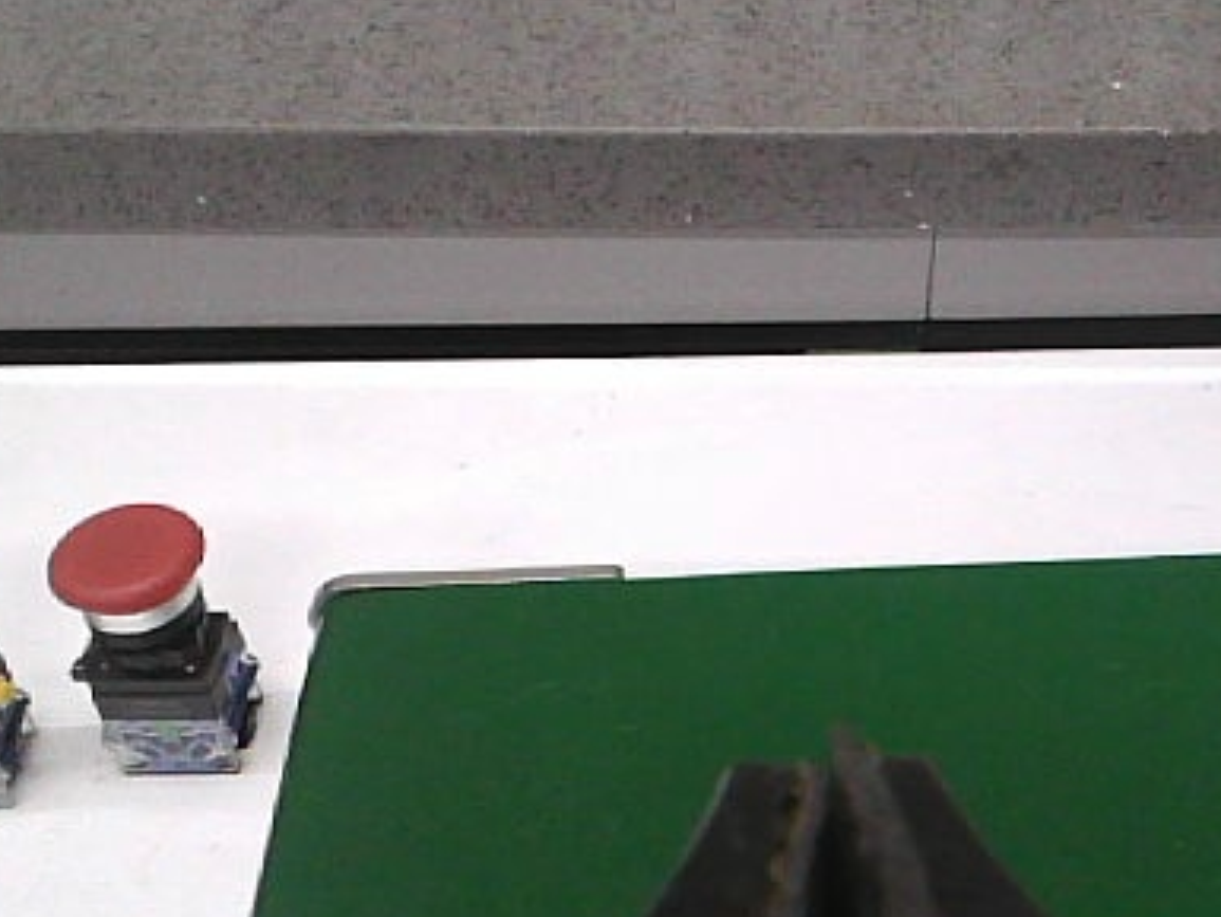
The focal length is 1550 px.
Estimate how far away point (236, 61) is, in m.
0.556
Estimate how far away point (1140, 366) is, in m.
0.597
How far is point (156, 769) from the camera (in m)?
0.446
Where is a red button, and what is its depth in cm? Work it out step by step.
Position in the image: (128, 560)
Opposite edges: (52, 560), (201, 560)
Apparent size = 201 - 52 = 149 px
Physical size ≈ 3.7 cm
Distance = focal length × physical size / apparent size = 1550 × 3.7 / 149 = 38.5 cm
